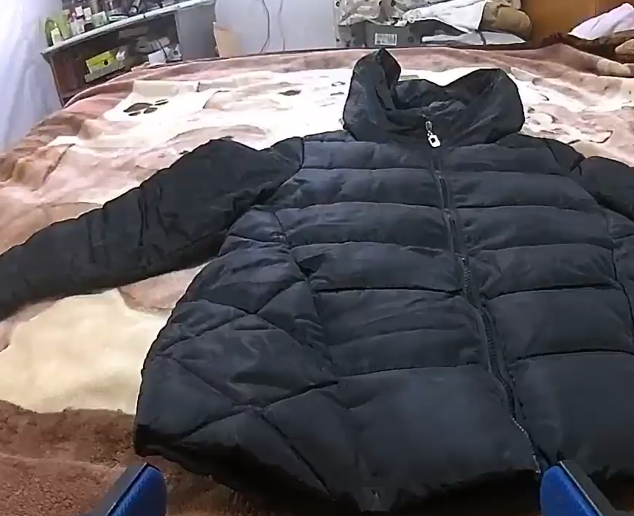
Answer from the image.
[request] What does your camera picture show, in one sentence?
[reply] It shows a dark quilted jacket laid out on a patterned plush blanket in a cluttered room.
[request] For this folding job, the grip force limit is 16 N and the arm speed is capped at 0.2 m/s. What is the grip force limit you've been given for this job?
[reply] The grip force limit is 16 N.
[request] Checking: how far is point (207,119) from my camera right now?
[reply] Roughly 87.8 centimetres from the viewpoint.
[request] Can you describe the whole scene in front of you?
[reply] A dark puffer jacket is spread out on a brown, pink and cream plush blanket, with its zipper closed and one sleeve stretched out to the left. Behind it are a cluttered shelf or desk on the left and a pile of folded fabric on the right. Two blue-tipped gripper fingers show at the bottom edge of the view.
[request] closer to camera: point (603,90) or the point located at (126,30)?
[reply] Point (603,90) is closer.
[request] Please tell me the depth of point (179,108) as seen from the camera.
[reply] Close to 99.2 centimetres.
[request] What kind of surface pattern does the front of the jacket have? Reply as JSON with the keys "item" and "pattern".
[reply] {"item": "jacket", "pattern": "quilted with stitched puffy panels"}
